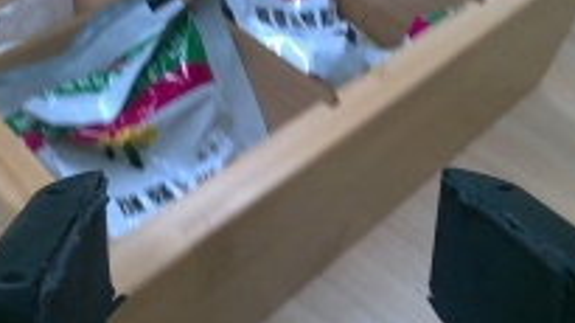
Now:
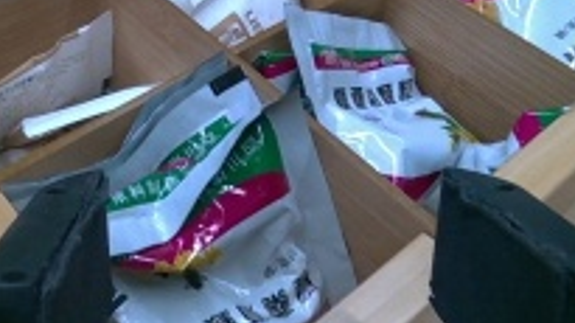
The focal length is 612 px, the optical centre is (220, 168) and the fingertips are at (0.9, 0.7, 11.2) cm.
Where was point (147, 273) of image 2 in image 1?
[92, 146]
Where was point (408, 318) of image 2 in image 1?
[307, 159]
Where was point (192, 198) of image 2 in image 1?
[129, 84]
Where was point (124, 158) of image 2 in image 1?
[72, 57]
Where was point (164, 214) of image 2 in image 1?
[106, 100]
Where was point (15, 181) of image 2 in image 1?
out of view
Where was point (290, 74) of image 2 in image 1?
out of view
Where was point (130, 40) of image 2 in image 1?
out of view
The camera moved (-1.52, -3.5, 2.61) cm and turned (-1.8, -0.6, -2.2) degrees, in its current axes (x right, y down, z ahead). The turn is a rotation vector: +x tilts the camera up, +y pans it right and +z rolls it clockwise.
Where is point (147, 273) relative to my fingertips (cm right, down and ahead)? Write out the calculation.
Same point in image 1: (92, 146)
Lens distortion: small
Without the rotation = (92, 146) rotated by (1.8, 0.6, 2.2) degrees = (100, 122)
Shift in y = 122 - 273 = -151 px
Pixels from centre = 122 - 168 = -46 px
Depth = (focal length * move down - pixels from centre * move ahead) / shift = (612 * (-3.5) - (-46) * 2.61) / (-151) = (-2142 - (-120.06)) / (-151) = -2021.94 / (-151) = 13.4 cm
Right of the camera = (x - centre x) * depth / focal length = (147 - 220) * 13.4 / 612 = -1.6 cm
Down from the camera = (y - centre y) * depth / focal length = (273 - 168) * 13.4 / 612 = 2.3 cm
From the fingertips = (right, down, depth) - fingertips = (-1.6, 2.3, 13.4) - (0.9, 0.7, 11.2) = (-2.5, 1.6, 2.2) cm
Is that point where the fingertips would close? no
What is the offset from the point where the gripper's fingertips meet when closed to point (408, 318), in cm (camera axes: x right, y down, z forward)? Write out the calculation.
Same point in image 1: (307, 159)
Lens distortion: small
Without the rotation = (307, 159) rotated by (1.8, 0.6, 2.2) degrees = (314, 143)
Shift in y = 143 - 318 = -175 px
Pixels from centre = 143 - 168 = -25 px
Depth = (focal length * move down - pixels from centre * move ahead) / shift = (612 * (-3.5) - (-25) * 2.61) / (-175) = (-2142 - (-65.25)) / (-175) = -2076.75 / (-175) = 11.9 cm
Right of the camera = (x - centre x) * depth / focal length = (408 - 220) * 11.9 / 612 = 3.7 cm
Down from the camera = (y - centre y) * depth / focal length = (318 - 168) * 11.9 / 612 = 2.9 cm
From the fingertips = (right, down, depth) - fingertips = (3.7, 2.9, 11.9) - (0.9, 0.7, 11.2) = (2.8, 2.2, 0.7) cm
Is that point where the fingertips would close? no
